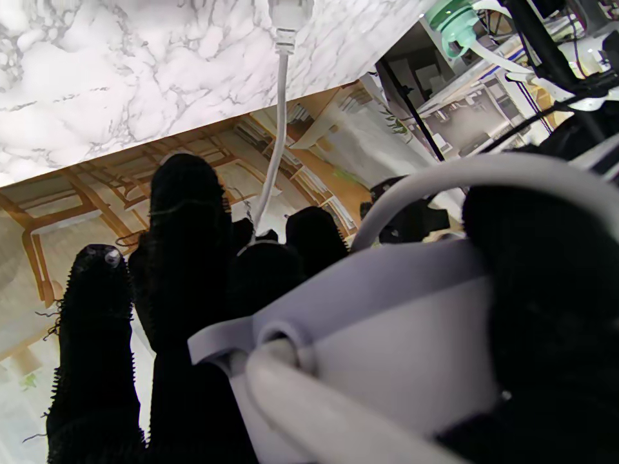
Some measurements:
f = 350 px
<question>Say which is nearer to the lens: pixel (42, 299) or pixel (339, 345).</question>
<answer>Pixel (339, 345)</answer>
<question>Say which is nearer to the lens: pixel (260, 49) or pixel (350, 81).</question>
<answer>Pixel (260, 49)</answer>
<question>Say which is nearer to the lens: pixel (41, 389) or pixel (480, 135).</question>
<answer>Pixel (41, 389)</answer>
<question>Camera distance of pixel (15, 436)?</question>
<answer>~45 centimeters</answer>
